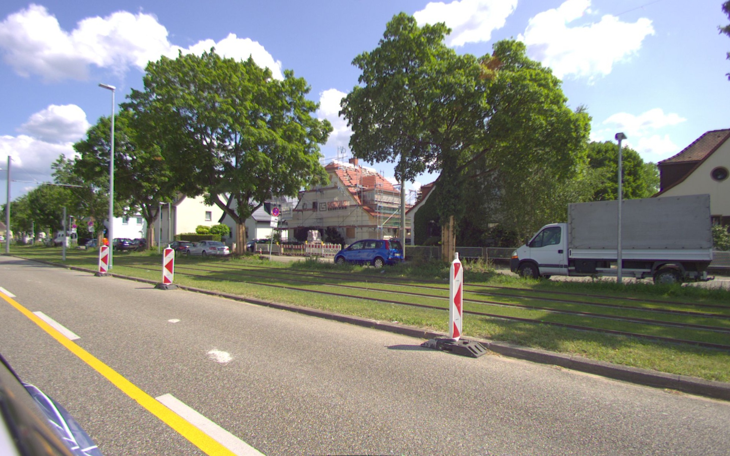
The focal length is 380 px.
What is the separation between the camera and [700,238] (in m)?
11.0

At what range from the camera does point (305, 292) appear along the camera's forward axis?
431 inches

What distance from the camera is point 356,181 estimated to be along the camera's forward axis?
42.2 metres

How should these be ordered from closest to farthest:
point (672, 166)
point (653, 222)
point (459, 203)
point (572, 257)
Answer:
point (653, 222)
point (572, 257)
point (459, 203)
point (672, 166)

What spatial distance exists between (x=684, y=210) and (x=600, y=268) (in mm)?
2775

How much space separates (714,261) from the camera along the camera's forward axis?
1080 centimetres

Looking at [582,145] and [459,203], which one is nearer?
[582,145]

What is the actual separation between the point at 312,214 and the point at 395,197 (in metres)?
9.47

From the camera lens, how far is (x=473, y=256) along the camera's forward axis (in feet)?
79.1

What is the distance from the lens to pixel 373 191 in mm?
36190

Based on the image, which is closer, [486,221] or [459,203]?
[459,203]

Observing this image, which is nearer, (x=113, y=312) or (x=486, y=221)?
(x=113, y=312)

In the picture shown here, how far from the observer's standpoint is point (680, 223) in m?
11.3

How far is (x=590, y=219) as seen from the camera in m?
12.9

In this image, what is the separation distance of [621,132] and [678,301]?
5.06m

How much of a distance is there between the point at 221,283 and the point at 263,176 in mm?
14936

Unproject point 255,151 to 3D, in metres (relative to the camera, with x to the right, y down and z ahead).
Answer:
(-6.81, -4.82, 24.92)

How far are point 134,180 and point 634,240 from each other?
4108 cm

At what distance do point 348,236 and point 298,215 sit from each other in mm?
8167

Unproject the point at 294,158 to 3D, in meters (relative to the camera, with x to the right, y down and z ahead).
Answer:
(-4.53, -4.61, 26.34)

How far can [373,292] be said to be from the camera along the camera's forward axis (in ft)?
36.5

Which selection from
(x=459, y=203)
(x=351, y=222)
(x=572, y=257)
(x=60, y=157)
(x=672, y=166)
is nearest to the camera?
(x=572, y=257)

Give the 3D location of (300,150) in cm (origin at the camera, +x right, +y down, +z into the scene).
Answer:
(-394, -502, 2563)
